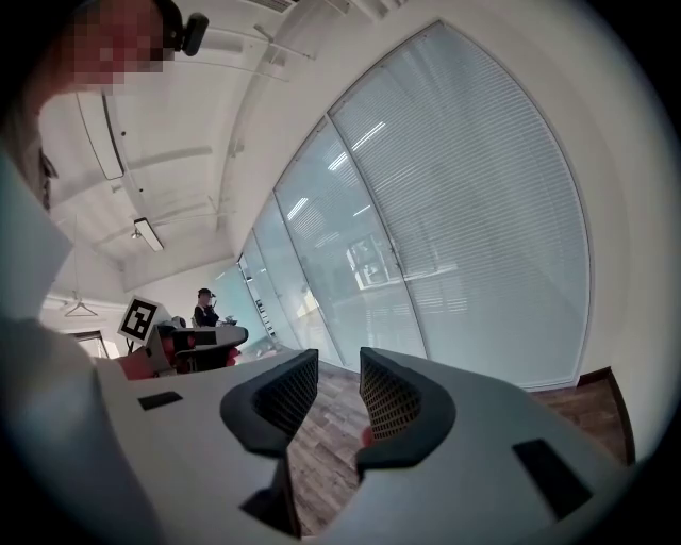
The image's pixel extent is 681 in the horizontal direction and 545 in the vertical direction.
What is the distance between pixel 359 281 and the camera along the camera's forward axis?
4.443 feet

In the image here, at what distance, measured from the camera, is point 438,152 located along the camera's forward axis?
68.4 cm

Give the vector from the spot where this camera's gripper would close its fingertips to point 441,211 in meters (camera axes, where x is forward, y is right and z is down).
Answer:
(0.685, 0.589, -0.383)

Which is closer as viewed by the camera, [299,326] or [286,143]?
[286,143]

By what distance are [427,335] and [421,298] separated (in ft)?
0.995

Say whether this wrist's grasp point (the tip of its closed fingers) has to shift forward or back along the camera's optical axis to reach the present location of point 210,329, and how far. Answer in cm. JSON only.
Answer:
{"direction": "forward", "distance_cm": 7.8}

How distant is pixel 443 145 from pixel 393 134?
1.052ft

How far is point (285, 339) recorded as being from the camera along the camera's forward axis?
10.370 ft

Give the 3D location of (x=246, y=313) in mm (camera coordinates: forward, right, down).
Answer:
(4123, -2607, 1251)

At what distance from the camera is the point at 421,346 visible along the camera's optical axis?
108.5cm

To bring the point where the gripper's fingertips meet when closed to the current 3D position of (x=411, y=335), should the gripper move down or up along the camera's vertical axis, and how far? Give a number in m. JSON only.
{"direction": "down", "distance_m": 0.463}

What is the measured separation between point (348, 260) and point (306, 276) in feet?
2.310

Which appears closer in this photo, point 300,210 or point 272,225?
point 300,210

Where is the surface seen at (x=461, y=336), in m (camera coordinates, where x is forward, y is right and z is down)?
(0.872, 0.820, 0.450)

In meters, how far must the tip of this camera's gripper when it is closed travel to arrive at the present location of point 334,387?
2.007

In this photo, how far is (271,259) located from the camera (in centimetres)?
244.0

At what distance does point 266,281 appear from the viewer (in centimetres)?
291.0

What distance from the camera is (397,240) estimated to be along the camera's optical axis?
1029 mm

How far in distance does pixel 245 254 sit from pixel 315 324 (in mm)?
2534

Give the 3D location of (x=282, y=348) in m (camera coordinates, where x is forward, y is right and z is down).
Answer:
(3.330, -1.264, 1.799)

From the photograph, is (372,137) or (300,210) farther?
(300,210)

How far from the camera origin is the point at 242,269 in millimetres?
4266

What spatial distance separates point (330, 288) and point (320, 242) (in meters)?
0.486

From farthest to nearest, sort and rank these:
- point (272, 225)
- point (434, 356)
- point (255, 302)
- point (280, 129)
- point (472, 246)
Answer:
1. point (255, 302)
2. point (272, 225)
3. point (280, 129)
4. point (434, 356)
5. point (472, 246)

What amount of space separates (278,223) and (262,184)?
661 mm

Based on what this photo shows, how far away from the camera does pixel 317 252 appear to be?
5.311 ft

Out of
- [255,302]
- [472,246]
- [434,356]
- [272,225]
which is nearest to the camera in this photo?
[472,246]
